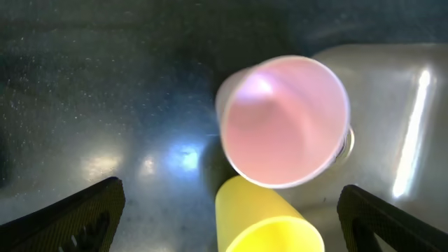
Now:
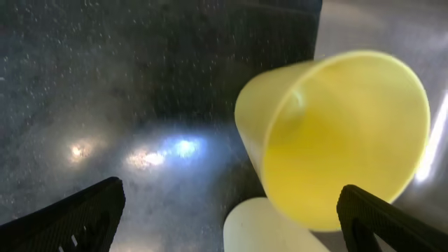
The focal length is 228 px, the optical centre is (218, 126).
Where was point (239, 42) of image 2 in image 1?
[208, 159]
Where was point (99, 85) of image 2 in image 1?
hidden
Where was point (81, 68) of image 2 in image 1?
hidden
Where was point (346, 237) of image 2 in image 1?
on the gripper
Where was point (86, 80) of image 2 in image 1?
hidden
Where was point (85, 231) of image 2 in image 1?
on the gripper
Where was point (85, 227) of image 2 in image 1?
on the gripper
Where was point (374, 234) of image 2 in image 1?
on the gripper
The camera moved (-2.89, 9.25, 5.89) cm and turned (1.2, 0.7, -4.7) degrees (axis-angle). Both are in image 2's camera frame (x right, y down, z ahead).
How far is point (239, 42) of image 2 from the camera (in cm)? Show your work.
Match in image 1: (208, 159)
Lens distortion: small
Without the rotation = (208, 159) rotated by (-1.2, -0.7, 4.7) degrees = (202, 163)
Disparity in y = 163 - 42 = 121 px
Pixels from centre = 163 - 126 = 37 px
Depth = (focal length · move down - pixels from centre · move ahead) / disparity = (228 · 9.25 - 37 · 5.89) / 121 = (2109 - 217.93) / 121 = 1891.07 / 121 = 15.6 cm
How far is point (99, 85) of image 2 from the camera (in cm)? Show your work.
Match in image 1: hidden, so can't triangulate
Depth by eye ≈ 14.1 cm
